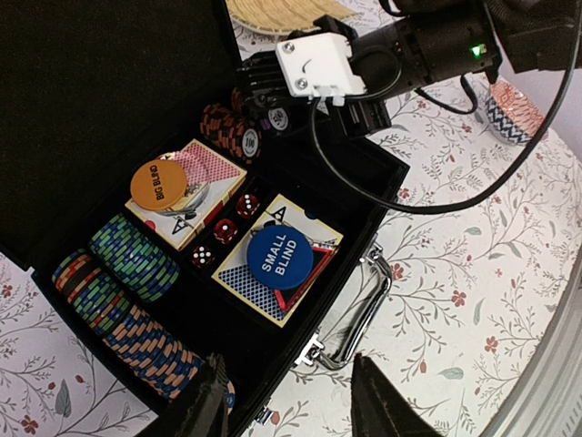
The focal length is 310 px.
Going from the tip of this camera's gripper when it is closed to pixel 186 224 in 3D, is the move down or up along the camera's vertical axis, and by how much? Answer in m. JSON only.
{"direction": "up", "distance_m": 0.044}

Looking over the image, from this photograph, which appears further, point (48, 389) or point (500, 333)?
point (500, 333)

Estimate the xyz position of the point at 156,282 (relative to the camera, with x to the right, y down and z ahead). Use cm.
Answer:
(-9.2, 4.8, 20.0)

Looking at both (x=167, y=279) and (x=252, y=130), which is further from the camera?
(x=252, y=130)

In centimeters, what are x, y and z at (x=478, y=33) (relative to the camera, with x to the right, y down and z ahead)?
(12.6, -12.0, 15.5)

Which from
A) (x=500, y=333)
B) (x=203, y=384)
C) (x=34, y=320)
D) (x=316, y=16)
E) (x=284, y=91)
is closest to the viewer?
(x=203, y=384)

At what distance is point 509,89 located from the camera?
379 millimetres

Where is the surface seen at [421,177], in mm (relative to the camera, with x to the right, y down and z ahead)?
(149, -41, 325)

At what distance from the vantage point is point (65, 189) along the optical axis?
0.21 m

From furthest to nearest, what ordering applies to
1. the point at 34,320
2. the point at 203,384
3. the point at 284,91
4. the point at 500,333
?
1. the point at 500,333
2. the point at 34,320
3. the point at 284,91
4. the point at 203,384

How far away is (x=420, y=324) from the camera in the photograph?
0.25 m

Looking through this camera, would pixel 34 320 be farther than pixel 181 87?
No

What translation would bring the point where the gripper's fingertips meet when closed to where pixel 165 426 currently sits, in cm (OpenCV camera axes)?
(-2.8, -0.4, -3.9)

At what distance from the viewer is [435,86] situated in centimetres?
41.6

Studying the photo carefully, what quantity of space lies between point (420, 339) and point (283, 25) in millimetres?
454

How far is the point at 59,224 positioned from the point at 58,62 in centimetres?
12.7

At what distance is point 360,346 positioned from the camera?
23.6 centimetres

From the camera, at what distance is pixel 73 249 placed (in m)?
0.20

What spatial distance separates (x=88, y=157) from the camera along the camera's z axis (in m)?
0.22

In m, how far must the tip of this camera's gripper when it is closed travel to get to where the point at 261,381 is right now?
0.11

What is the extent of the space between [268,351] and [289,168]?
0.17 meters

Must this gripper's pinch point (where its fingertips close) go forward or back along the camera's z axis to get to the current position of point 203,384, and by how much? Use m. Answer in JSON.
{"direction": "back", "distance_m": 0.021}

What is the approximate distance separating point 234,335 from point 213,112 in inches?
7.63

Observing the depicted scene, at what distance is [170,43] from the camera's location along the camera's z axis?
0.794ft

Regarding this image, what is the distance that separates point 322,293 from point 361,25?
481mm

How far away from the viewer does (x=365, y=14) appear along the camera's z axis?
497 millimetres

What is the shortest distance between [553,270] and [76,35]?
21.80 inches
